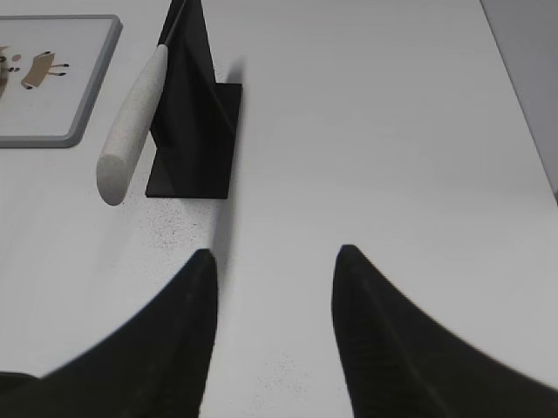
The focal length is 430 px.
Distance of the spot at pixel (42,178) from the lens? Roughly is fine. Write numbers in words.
Seventeen inches
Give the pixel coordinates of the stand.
(196,131)
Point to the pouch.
No pouch visible
